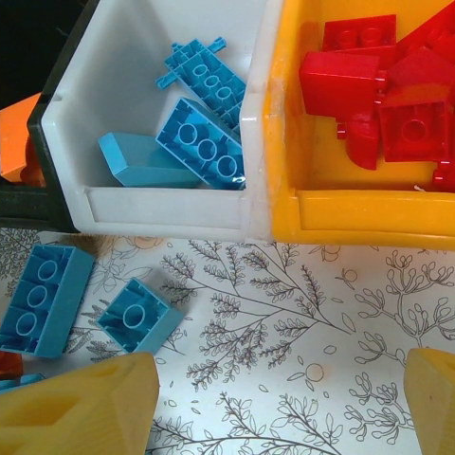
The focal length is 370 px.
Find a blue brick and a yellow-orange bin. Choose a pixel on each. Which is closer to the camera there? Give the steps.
Blue brick: pixel (34, 327), depth ≈ 20.6 cm
Yellow-orange bin: pixel (325, 199), depth ≈ 17.7 cm
Depths: 17.7 < 20.6
Closer: yellow-orange bin
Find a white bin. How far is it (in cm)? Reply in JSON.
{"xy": [106, 94], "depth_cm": 22.2}
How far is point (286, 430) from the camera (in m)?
0.18
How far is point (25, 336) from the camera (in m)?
0.21
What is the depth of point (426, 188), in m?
0.22
